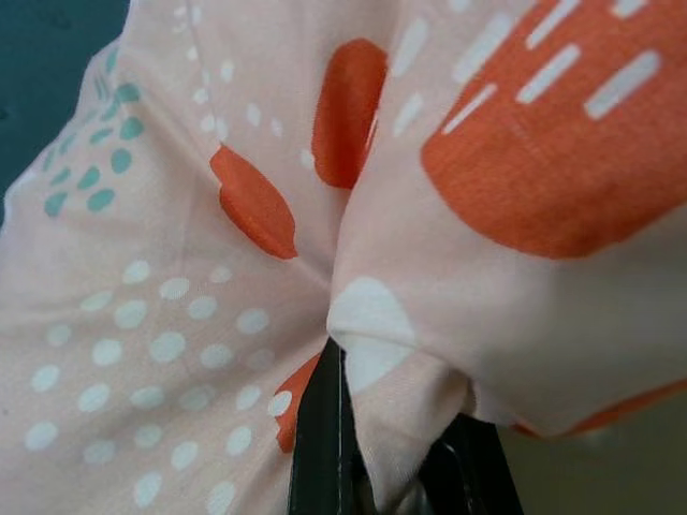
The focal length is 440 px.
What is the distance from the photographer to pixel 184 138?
4.90 inches

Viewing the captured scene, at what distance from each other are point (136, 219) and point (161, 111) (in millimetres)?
33

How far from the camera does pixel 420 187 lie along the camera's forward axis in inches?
2.43

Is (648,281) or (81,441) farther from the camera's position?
(81,441)

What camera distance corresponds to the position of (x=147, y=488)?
0.098 meters

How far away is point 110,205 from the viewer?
0.126m

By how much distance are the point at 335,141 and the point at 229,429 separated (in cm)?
6.9

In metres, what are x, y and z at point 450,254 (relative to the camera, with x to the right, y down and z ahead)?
(0.015, 0.001, 0.060)

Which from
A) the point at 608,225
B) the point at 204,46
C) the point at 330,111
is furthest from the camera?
the point at 204,46

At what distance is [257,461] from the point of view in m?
0.091

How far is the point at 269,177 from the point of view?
0.347 ft

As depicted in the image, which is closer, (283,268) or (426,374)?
(426,374)

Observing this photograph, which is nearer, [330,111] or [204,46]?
[330,111]

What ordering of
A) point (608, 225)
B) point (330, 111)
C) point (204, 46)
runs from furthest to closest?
point (204, 46)
point (330, 111)
point (608, 225)

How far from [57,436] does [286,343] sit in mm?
60

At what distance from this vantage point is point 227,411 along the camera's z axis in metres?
0.103

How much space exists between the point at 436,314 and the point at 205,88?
9.4 cm

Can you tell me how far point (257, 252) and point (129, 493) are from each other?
0.062 m

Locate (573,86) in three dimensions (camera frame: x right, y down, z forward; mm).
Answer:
(34, -24, 64)

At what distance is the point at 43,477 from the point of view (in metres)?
0.103

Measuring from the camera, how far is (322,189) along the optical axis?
0.309 ft

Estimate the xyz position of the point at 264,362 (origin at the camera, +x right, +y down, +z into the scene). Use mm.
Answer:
(-19, 27, 107)
